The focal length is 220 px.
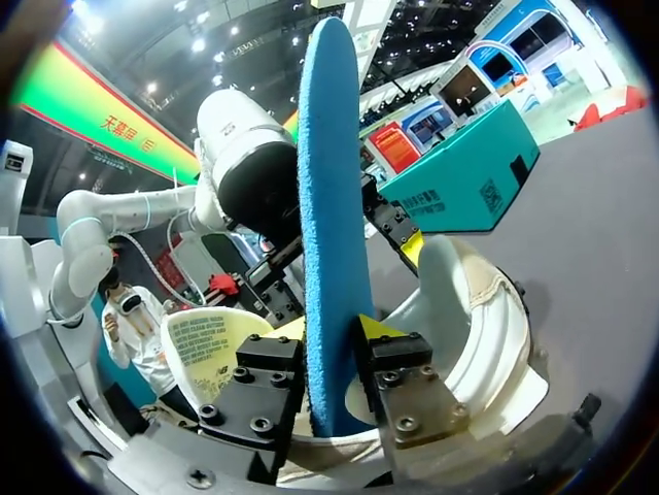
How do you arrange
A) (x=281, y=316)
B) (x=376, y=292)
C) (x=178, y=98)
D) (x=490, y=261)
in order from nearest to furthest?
(x=281, y=316) < (x=490, y=261) < (x=376, y=292) < (x=178, y=98)

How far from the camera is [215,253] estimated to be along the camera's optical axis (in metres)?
4.818

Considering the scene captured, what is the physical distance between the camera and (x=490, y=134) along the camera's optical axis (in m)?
0.268

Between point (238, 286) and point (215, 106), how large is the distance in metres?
2.387

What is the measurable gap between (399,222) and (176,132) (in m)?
6.899

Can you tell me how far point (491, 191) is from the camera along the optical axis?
0.873 ft

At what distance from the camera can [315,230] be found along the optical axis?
0.284 feet

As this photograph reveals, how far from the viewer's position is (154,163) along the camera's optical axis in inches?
169.59

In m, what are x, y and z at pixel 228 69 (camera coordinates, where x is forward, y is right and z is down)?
(3.900, -2.750, -4.334)

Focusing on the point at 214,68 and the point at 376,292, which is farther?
the point at 214,68

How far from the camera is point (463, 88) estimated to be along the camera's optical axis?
14.202 ft

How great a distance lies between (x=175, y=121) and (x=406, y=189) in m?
6.523

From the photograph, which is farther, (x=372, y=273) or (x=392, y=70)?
(x=392, y=70)

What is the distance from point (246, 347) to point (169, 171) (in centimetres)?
717.1

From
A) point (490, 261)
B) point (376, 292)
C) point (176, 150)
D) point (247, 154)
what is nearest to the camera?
point (247, 154)

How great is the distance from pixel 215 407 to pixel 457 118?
7445 mm

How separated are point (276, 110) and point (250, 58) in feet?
8.020

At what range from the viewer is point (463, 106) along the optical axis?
4.739 meters

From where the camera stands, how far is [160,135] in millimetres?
3837

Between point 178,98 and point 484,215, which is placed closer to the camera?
point 484,215

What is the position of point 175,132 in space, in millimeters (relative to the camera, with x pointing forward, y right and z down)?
(4438, -4494, -2965)

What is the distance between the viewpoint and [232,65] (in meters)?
3.863

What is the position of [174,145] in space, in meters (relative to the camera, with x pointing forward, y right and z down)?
(4.458, -4.422, -2.529)
